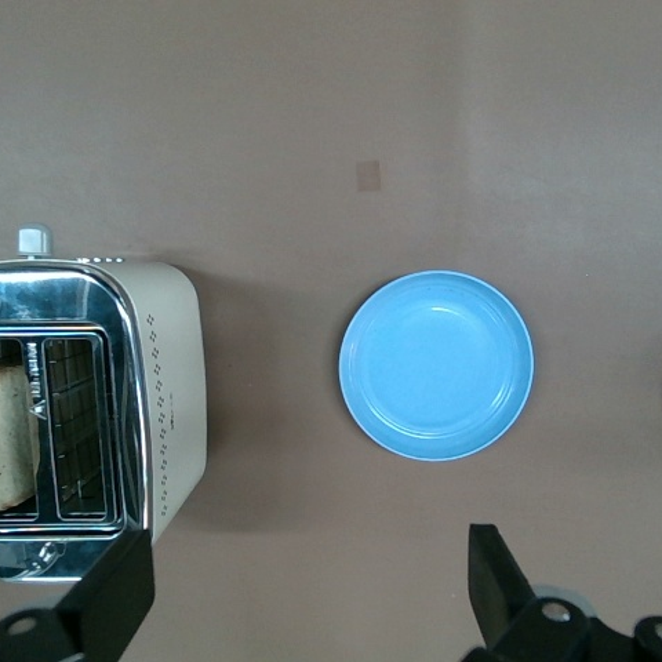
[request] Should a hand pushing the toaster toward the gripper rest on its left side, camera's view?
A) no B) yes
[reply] B
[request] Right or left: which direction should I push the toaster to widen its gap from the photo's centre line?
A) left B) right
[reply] A
